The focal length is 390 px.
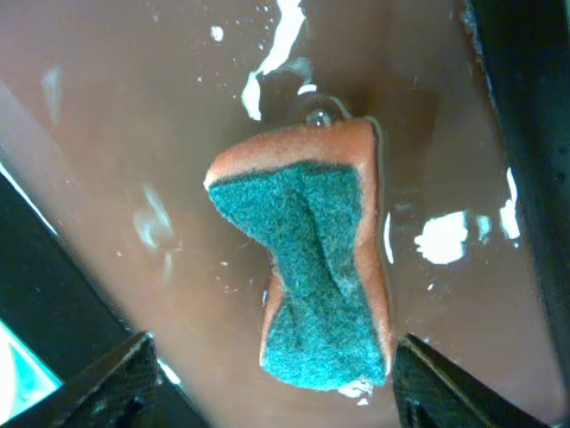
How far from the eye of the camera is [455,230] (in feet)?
0.46

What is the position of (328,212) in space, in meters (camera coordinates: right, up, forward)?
(0.011, 0.000, 0.100)

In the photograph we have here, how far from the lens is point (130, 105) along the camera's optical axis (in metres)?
0.13

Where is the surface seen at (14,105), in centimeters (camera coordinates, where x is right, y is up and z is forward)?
(-10.0, 4.0, 13.9)

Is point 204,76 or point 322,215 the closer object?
point 322,215

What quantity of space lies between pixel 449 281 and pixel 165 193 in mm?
115

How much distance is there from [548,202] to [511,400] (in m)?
0.10

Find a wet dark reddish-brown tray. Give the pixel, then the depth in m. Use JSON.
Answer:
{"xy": [134, 142], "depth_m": 0.140}

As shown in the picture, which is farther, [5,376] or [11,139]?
[5,376]

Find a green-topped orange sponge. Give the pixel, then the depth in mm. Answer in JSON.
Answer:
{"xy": [311, 268], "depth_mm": 109}

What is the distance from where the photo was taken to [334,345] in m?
0.12

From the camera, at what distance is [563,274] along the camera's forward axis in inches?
5.21

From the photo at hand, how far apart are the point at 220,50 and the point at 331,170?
0.06m

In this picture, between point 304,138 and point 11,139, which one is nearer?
point 304,138

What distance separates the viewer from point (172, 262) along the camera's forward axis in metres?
0.17

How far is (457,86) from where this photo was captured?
11.8 cm

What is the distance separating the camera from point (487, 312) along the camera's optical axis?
0.15m

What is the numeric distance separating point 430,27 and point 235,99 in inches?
2.47

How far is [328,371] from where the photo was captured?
0.12 metres
